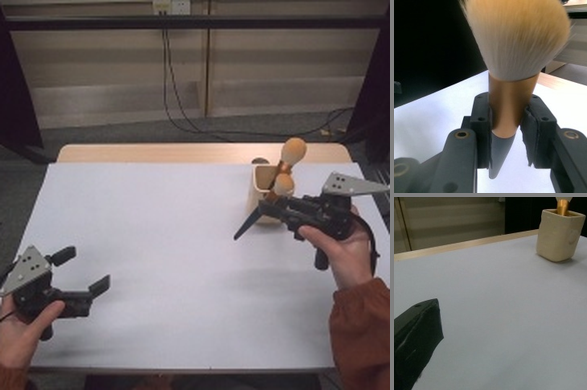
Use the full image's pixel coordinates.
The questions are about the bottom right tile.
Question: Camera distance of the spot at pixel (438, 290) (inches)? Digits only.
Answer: 12.2

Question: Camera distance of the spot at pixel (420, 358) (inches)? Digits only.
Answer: 2.9

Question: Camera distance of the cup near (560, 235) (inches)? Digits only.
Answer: 14.8

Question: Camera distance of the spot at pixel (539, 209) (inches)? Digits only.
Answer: 51.9

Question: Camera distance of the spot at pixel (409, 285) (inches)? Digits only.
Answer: 12.4

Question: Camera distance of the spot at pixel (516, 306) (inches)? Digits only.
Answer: 10.9

